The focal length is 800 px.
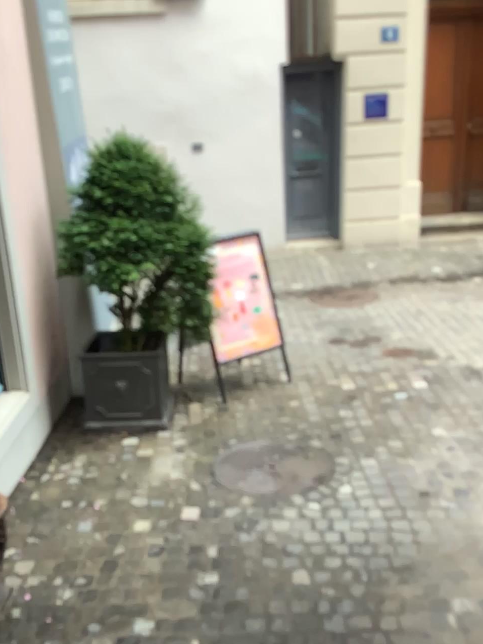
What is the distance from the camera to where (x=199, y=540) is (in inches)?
155

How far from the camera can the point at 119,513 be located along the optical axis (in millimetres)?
4226

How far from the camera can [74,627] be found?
3.40 meters

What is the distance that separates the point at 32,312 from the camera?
16.1 ft

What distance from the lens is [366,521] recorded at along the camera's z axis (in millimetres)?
4033

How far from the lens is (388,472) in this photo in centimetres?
451

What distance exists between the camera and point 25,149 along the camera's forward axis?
4872 mm

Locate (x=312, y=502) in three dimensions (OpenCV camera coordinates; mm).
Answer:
(379, 955, 4231)

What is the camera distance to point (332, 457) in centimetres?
472

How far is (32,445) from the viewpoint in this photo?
15.9 feet
